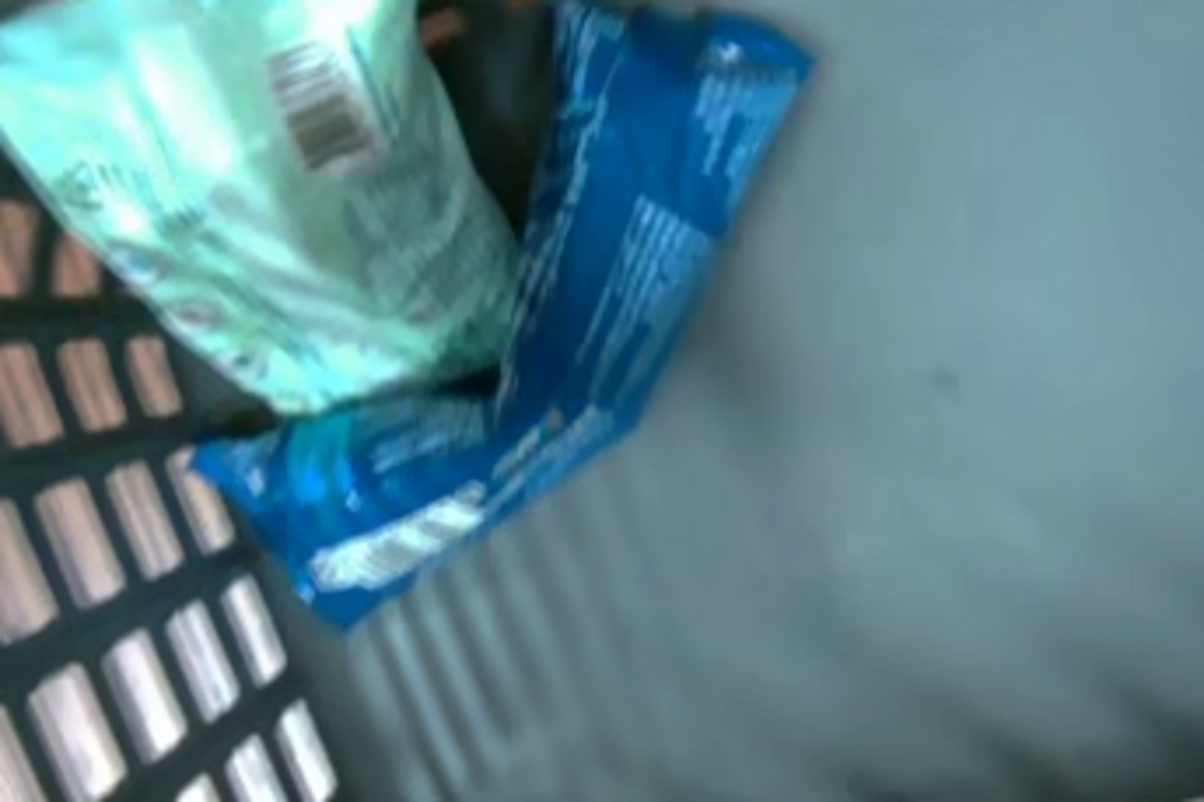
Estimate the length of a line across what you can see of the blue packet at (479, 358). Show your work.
Physical size ≈ 16.8 cm
Edges: (294, 587), (753, 21)
Size in the image = √((753 - 294)² + (587 - 21)²) = 729 px
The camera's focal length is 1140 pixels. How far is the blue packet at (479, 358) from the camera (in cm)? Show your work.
Depth = focal length × physical size / size in the image = 1140 × 16.8 / 729 = 26.3 cm
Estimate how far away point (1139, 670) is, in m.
0.28
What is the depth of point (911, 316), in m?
0.28
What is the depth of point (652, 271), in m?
0.25
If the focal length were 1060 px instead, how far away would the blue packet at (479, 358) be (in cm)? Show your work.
Depth = focal length × physical size / size in the image = 1060 × 16.8 / 729 = 24.4 cm
